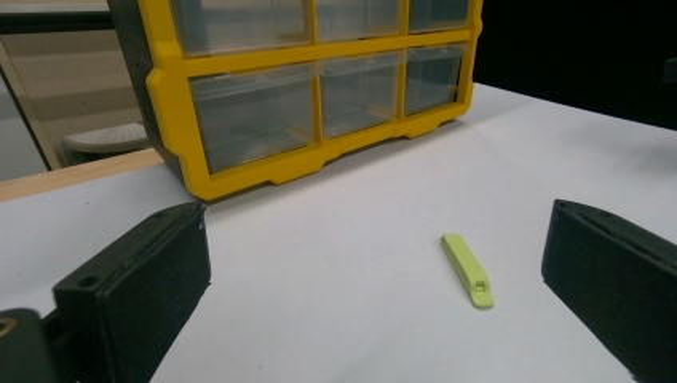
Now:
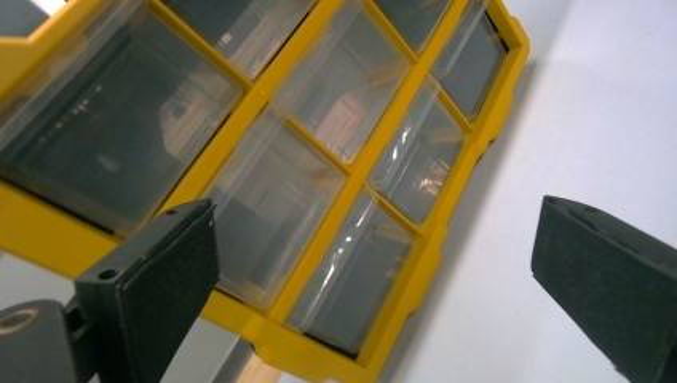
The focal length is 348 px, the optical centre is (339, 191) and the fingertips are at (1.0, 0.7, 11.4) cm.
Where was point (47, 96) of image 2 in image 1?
out of view
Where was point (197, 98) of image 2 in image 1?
out of view
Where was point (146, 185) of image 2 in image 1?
out of view
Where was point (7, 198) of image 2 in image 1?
out of view
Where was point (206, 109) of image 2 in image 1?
out of view
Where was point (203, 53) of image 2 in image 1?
out of view
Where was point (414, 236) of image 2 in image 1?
[315, 141]
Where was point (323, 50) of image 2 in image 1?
out of view
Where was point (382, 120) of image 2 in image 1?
[358, 40]
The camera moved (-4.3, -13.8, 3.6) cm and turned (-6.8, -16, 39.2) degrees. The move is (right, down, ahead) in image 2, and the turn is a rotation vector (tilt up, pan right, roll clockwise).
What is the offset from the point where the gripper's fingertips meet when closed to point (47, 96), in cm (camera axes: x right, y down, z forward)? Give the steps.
In image 1: out of view, so can't triangulate
Estimated depth: about 16.7 cm
Right of the camera: about -14.2 cm
Down from the camera: about -4.6 cm
From the fingertips = (right, down, depth) - fingertips = (-14.2, -4.6, 16.7) - (1.0, 0.7, 11.4) = (-15.2, -5.3, 5.3) cm
Would closing now pinch that exact spot? no
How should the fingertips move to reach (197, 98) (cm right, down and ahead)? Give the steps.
In image 1: out of view, so can't triangulate
Estimated depth: about 21.1 cm
Right of the camera = (x - centre x) * depth / focal length = (197 - 339) * 21.1 / 348 = -8.6 cm
Down from the camera = (y - centre y) * depth / focal length = (98 - 191) * 21.1 / 348 = -5.6 cm
From the fingertips = (right, down, depth) - fingertips = (-8.6, -5.6, 21.1) - (1.0, 0.7, 11.4) = (-9.6, -6.3, 9.7) cm
Would closing now pinch that exact spot? no
